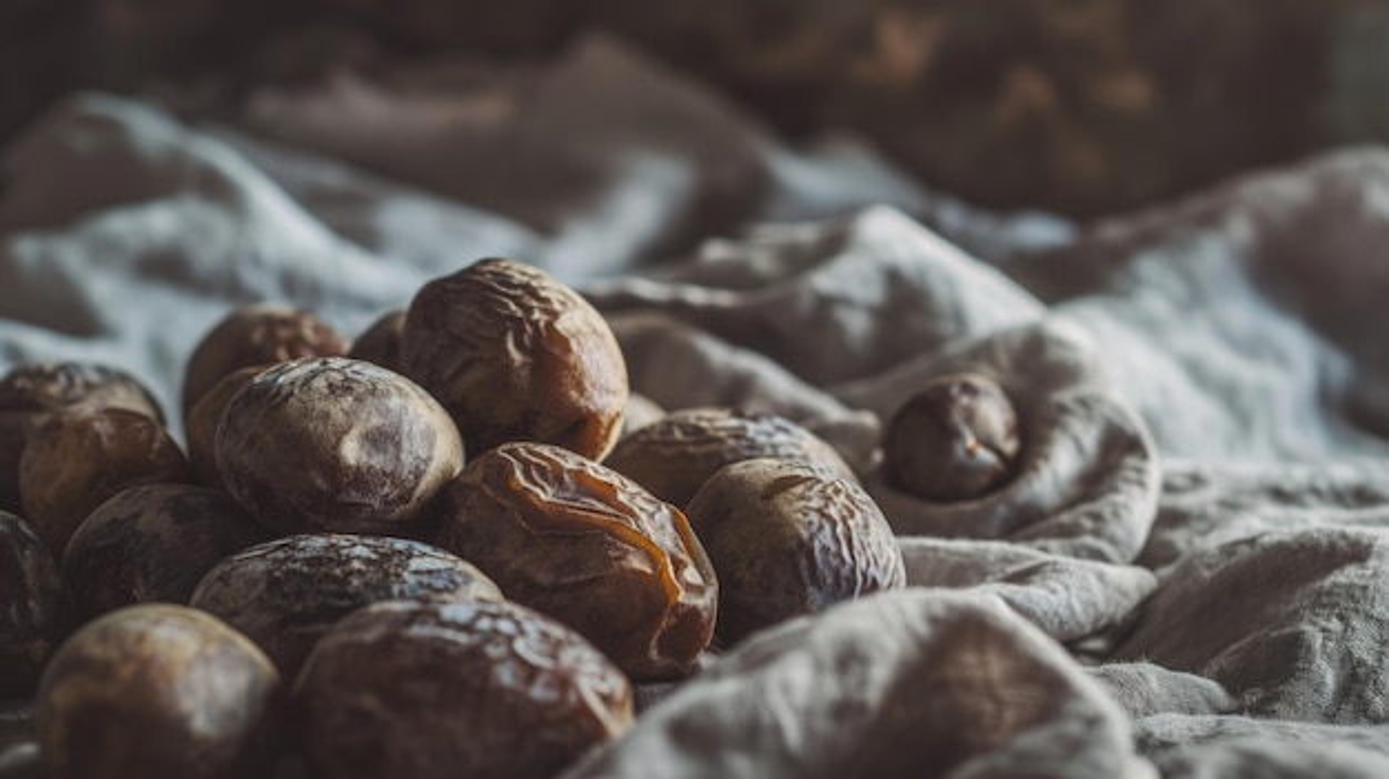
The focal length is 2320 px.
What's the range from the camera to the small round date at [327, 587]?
Around 29.4 cm
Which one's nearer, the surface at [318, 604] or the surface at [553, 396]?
The surface at [318, 604]
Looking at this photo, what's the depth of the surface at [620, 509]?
Around 31.4 cm
